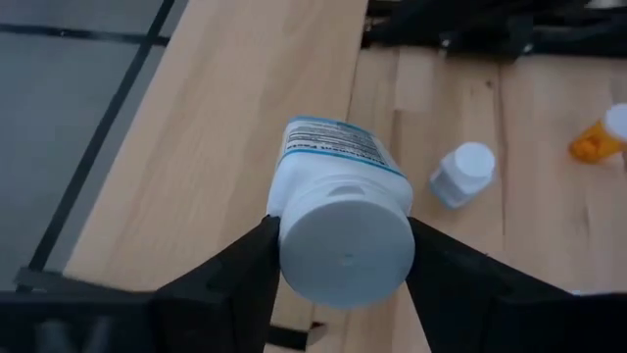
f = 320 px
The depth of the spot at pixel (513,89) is 0.436 m.
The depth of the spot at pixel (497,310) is 0.058 m.
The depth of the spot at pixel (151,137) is 0.277 m.
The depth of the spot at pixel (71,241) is 1.343 m.
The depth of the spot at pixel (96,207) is 0.255 m.
